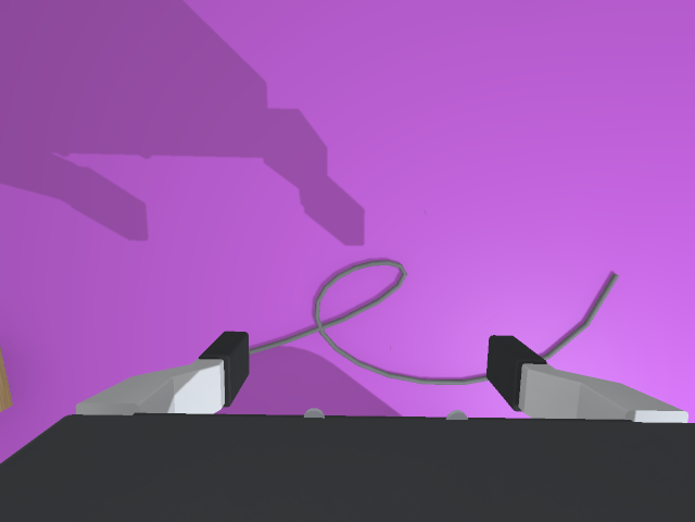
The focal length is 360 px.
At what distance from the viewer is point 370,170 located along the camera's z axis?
22.1 cm

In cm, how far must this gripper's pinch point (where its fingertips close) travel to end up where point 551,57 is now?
20.2

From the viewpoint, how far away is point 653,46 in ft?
0.692

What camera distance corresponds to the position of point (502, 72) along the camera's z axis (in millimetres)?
213

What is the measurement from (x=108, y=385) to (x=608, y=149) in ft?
1.143

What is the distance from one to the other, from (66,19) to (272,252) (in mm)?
180

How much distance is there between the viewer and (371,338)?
233mm

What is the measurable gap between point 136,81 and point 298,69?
0.317ft

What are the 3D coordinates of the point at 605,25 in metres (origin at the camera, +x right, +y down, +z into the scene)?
(0.149, -0.136, 0.210)

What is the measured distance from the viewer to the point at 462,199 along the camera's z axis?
22.2 centimetres

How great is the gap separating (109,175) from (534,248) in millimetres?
266

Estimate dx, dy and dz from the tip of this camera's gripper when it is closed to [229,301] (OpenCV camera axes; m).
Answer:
(-0.084, -0.014, 0.079)

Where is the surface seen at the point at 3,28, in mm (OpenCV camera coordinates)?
(-202, -136, 213)

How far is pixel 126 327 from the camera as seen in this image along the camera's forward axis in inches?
9.21

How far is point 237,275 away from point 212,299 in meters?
0.023

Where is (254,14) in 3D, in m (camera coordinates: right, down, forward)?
(-0.054, -0.143, 0.211)

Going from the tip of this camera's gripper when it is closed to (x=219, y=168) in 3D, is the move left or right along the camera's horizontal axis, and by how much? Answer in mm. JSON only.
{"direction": "left", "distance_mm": 87}

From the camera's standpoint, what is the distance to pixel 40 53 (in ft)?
0.704

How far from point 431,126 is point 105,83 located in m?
0.196

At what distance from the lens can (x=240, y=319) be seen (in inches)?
9.15

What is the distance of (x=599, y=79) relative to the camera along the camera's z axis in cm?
21.3
